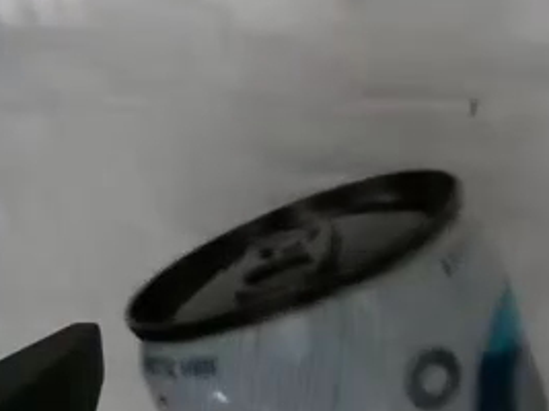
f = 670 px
- Which one's further back, the spot at [155, 210] or the silver-and-blue can seen at [352, 370]? Format: JSON
- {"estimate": "spot at [155, 210]"}
- How far is the silver-and-blue can seen at [352, 370] to the spot at [155, 210] (inches)? Format: JSON
- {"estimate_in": 2.9}
- Report the depth value at the spot at [272, 66]. (in inches) Format: JSON
- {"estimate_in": 5.0}
- In the actual world, the spot at [167, 50] is how far from the spot at [496, 220] (inches)? Format: JSON
- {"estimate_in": 2.8}
- the spot at [167, 50] further than 3 inches from cam
Format: JSON
- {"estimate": true}
- Measure how far the spot at [272, 66] and the spot at [303, 381] are from each other. (in inches) Format: JSON
- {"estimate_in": 2.7}
- Given the spot at [303, 381] and the spot at [496, 220], return the one closer to the camera. Format: JSON
- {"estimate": "spot at [303, 381]"}
